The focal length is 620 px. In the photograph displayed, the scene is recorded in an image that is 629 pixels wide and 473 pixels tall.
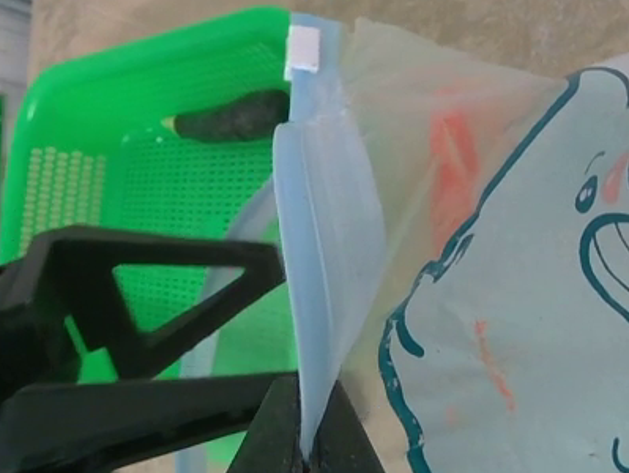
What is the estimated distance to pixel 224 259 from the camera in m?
0.207

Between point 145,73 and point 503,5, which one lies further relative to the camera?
point 145,73

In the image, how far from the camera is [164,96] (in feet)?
1.617

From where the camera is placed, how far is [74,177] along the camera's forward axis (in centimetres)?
59.2

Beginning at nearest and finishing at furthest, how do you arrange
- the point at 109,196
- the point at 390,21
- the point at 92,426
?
1. the point at 92,426
2. the point at 390,21
3. the point at 109,196

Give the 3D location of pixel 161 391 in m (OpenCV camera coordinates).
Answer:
(-0.035, 0.036, 0.144)

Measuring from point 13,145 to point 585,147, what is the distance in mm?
497

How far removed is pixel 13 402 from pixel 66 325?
0.166 ft

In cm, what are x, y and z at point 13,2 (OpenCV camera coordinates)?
(-41.0, -31.9, 81.4)

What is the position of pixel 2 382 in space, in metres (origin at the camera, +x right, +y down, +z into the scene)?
(-0.082, 0.038, 0.162)

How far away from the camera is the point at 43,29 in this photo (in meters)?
0.763

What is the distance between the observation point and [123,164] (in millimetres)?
605

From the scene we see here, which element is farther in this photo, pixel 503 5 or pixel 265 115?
pixel 265 115

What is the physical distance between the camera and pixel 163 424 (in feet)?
0.465

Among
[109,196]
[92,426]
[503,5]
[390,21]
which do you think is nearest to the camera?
[92,426]

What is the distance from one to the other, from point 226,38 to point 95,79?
0.543 ft

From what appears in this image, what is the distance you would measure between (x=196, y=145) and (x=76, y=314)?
360 mm

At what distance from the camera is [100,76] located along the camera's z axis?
19.02 inches

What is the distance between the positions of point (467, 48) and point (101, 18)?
0.460 meters

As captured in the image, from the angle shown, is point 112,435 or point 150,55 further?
point 150,55

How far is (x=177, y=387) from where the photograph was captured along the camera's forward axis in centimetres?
14.7

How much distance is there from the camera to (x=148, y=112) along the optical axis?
1.769 ft

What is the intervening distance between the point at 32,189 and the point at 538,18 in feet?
1.484
